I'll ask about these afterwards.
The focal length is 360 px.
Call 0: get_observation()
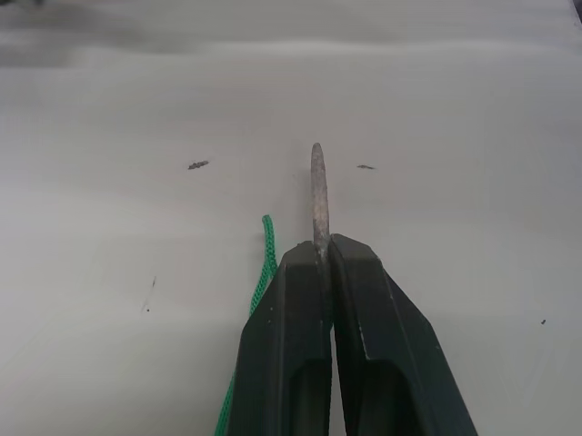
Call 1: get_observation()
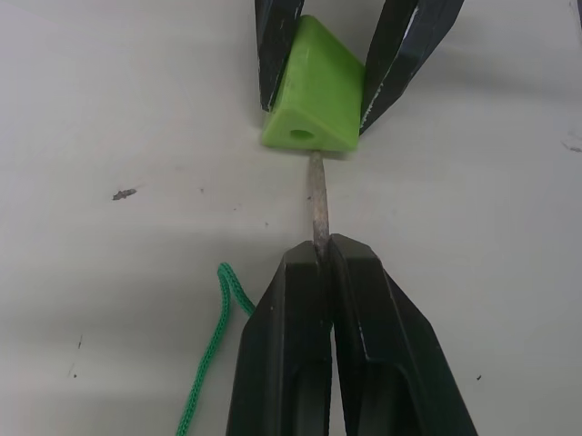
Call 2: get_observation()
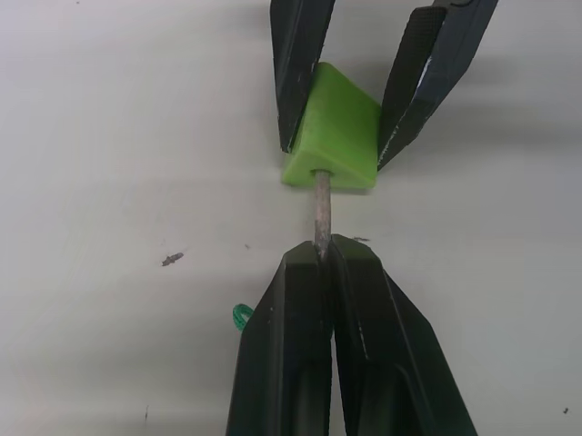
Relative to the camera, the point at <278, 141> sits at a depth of 13 cm.
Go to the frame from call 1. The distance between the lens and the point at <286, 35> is 10 cm.
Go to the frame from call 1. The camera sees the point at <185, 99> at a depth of 12 cm.
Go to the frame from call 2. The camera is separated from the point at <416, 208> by 12 cm.
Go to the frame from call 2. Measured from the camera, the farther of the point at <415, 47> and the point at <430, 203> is the point at <430, 203>.
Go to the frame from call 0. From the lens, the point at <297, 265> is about 8 cm away.
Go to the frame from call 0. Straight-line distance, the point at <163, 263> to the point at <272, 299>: 7 cm.
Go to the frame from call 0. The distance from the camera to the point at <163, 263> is 12 cm.
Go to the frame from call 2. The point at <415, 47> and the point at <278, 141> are 6 cm apart.
